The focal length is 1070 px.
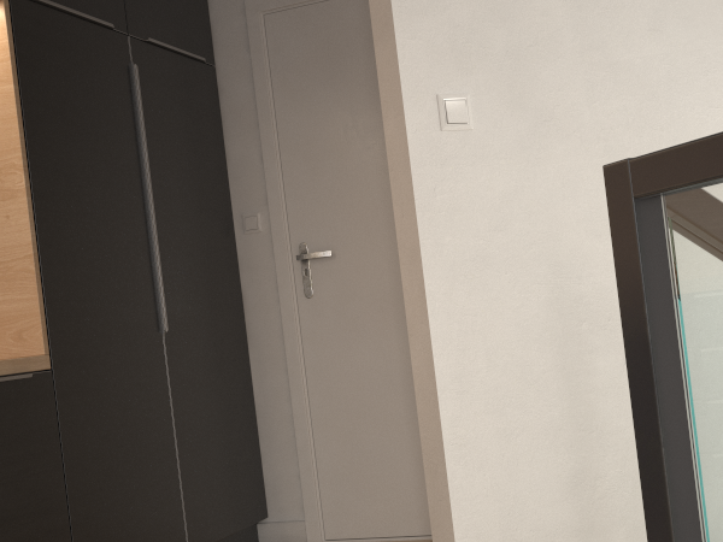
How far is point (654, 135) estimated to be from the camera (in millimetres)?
2552

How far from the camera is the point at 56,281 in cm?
317

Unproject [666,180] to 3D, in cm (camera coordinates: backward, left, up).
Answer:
(-125, -36, 11)

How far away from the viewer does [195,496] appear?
3.71m

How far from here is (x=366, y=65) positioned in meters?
4.04

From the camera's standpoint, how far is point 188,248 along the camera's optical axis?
3.89 m

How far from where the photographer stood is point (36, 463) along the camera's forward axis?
298 cm

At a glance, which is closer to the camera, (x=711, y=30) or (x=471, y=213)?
(x=471, y=213)

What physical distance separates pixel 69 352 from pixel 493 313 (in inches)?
56.5

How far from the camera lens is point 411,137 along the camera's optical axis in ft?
7.52

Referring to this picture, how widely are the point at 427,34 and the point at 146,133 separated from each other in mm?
1656

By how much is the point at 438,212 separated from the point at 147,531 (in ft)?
5.59

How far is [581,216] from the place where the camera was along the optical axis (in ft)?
8.03

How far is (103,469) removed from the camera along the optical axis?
325cm

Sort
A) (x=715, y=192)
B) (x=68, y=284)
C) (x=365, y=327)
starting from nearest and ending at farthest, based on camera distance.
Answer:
1. (x=715, y=192)
2. (x=68, y=284)
3. (x=365, y=327)

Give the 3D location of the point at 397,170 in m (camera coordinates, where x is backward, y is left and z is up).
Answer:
(-2.35, -0.08, 0.22)

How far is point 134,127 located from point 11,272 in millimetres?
771

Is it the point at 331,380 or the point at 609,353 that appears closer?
the point at 609,353

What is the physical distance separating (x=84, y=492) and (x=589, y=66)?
1.88 m

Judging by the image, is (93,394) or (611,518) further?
(93,394)

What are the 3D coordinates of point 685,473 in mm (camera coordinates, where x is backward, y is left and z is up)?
(-1302, -401, -252)

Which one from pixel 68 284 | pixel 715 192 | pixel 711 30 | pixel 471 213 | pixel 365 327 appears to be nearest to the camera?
pixel 715 192

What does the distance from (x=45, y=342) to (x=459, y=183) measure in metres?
1.41
